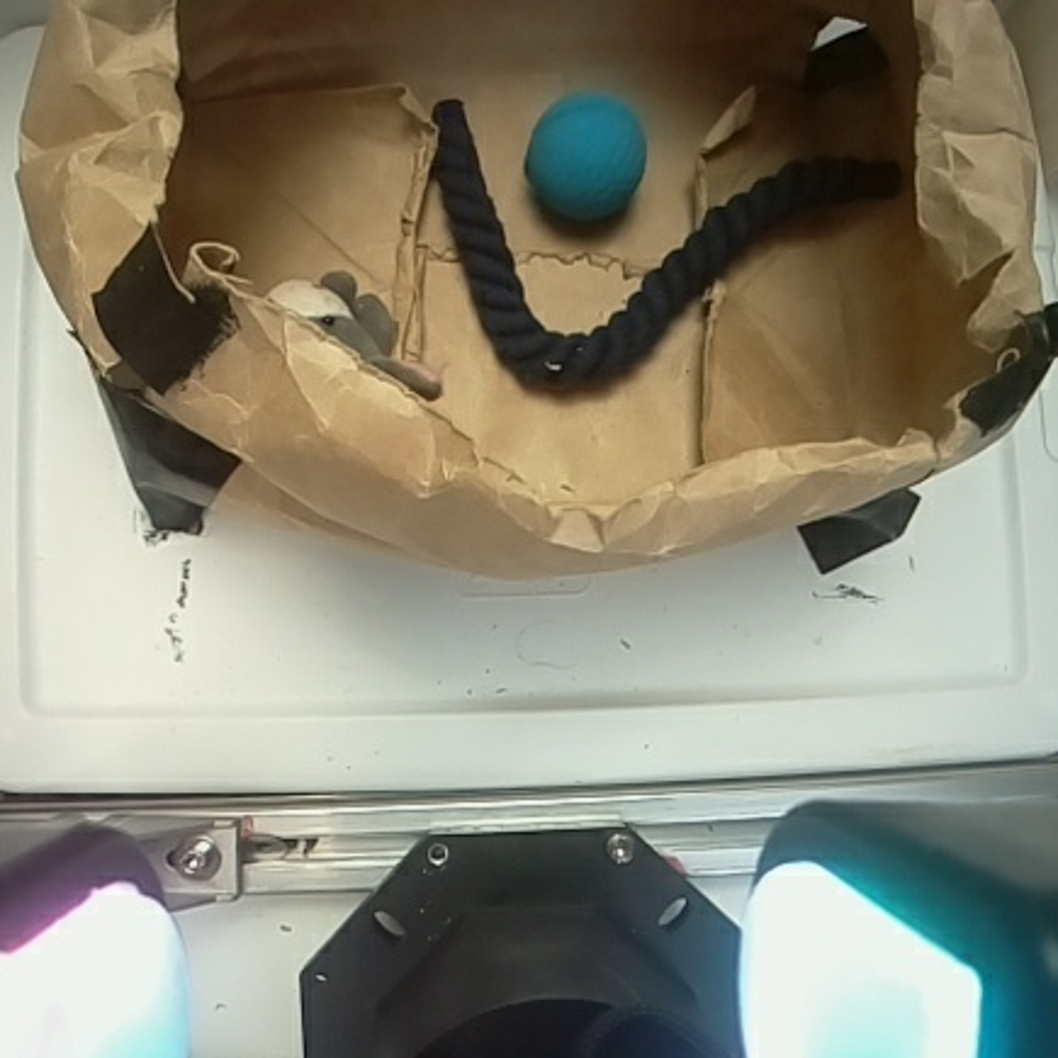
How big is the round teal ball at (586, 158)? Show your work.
True size ≈ 3.9 cm
Opposite edges: (586, 96), (586, 220)
Size in pixels = 220 - 96 = 124 px
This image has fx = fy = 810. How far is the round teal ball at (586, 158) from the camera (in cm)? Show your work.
Distance from the camera = focal length * true size / size in pixels = 810 * 3.9 / 124 = 25.5 cm
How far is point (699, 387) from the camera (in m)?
0.286
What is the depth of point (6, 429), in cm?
28.5
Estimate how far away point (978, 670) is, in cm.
27.7
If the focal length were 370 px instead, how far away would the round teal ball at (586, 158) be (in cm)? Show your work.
Distance from the camera = focal length * true size / size in pixels = 370 * 3.9 / 124 = 11.6 cm
